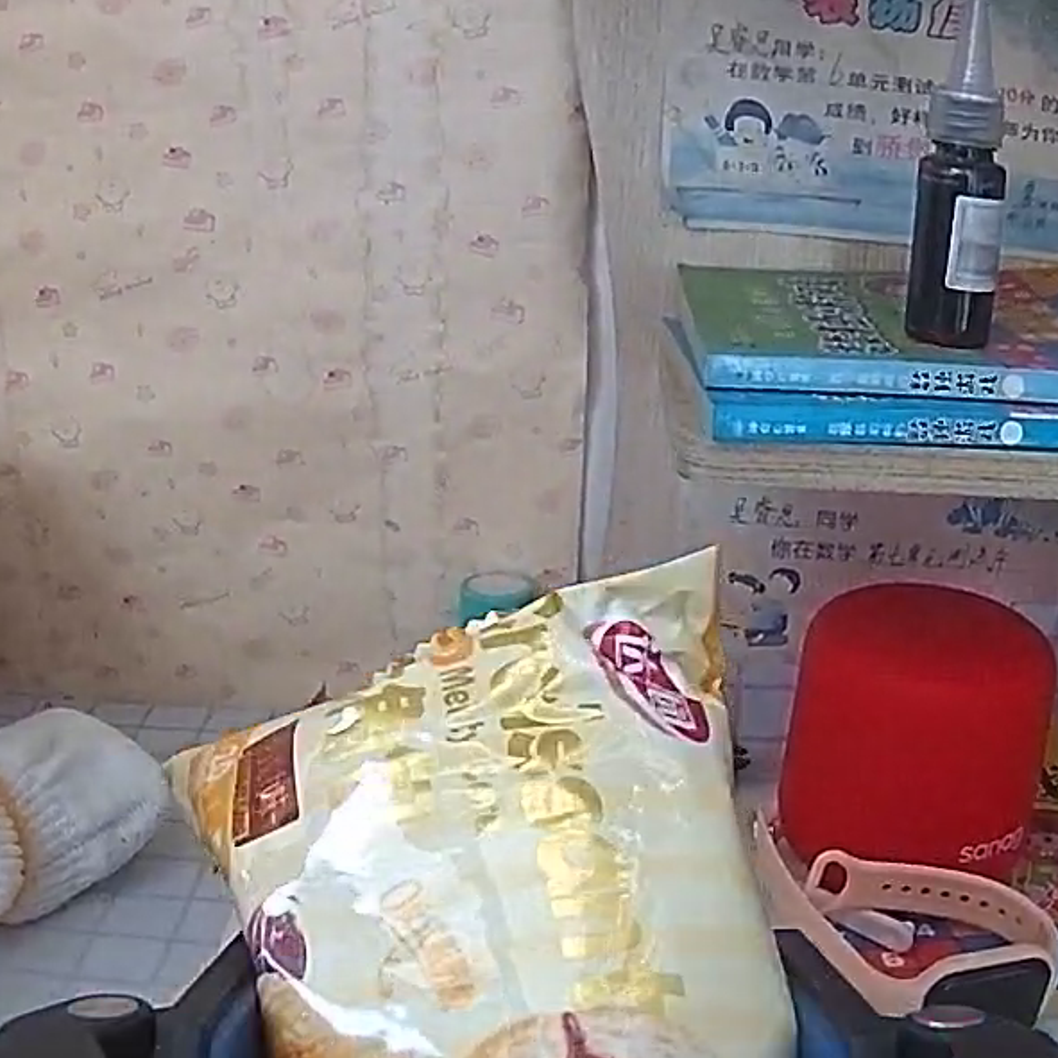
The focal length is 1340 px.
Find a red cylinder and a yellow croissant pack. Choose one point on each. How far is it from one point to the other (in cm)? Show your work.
Red cylinder: at (921, 722), depth ≈ 35.5 cm
Yellow croissant pack: at (518, 883), depth ≈ 11.8 cm
Gap across the image ≈ 10.6 cm
Depth gap = 35.5 − 11.8 = 23.7 cm
Straight-line distance = √(gap across the image² + depth gap²) = √(10.6² + 23.7²) = 26.0 cm
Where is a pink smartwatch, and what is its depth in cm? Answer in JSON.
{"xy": [912, 919], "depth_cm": 37.3}
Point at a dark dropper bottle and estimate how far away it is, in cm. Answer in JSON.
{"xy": [956, 221], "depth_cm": 32.3}
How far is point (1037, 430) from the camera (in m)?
0.32
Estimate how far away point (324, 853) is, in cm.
12.5
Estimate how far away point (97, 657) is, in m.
0.52
